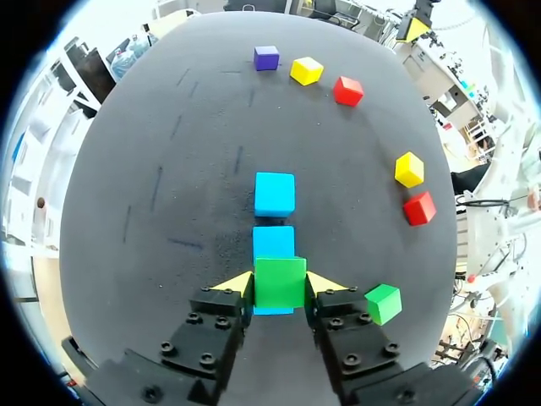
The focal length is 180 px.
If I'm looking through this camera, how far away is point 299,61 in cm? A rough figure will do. 18
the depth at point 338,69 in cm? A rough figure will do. 23
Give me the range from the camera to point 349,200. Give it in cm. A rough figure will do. 18
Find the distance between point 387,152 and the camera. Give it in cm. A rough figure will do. 20
